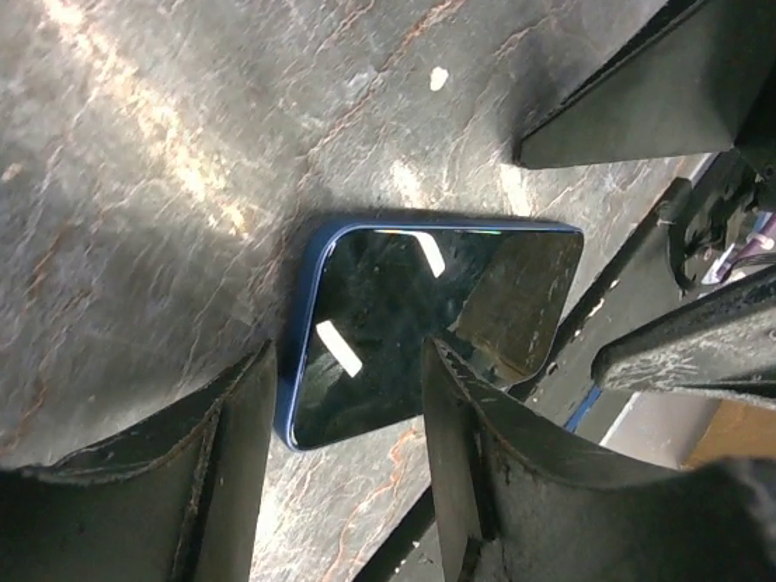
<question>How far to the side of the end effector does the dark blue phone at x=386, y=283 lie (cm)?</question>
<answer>1.2 cm right</answer>
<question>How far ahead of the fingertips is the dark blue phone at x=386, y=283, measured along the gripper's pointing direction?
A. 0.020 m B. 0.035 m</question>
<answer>A. 0.020 m</answer>
